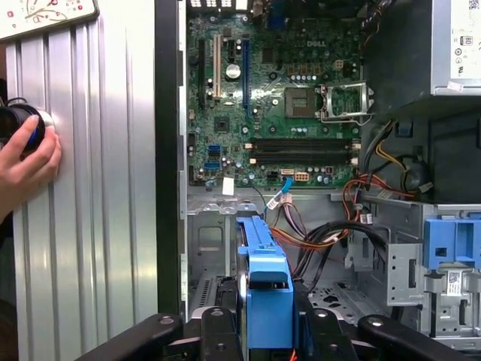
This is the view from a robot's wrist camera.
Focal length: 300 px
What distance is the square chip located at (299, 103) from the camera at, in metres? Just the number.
0.428
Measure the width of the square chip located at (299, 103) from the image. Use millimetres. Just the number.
43
